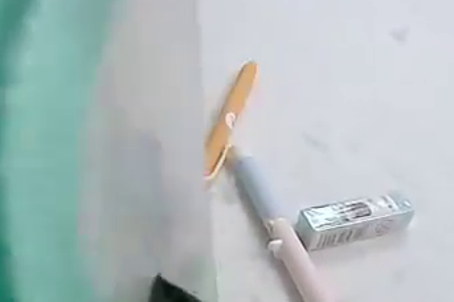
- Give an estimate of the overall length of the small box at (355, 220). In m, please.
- 0.060 meters.
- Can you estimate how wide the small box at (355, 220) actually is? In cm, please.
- 2.0 centimeters.
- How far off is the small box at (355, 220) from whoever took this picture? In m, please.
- 0.305 meters.
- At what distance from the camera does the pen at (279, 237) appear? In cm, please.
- 30.4 centimeters.
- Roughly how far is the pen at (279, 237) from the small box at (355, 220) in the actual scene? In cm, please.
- 4.0 centimeters.
